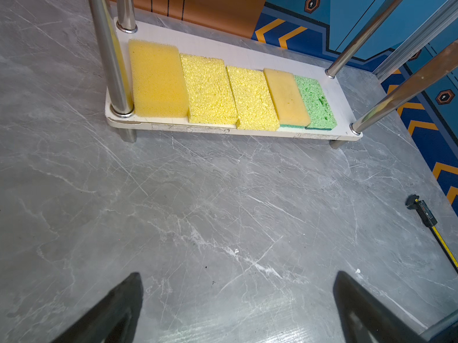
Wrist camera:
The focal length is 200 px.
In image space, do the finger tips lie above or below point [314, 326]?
Above.
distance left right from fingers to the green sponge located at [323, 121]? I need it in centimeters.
16.9 cm to the right.
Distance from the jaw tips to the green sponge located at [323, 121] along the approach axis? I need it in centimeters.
31.8 cm.
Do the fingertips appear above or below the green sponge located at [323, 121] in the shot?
Below.
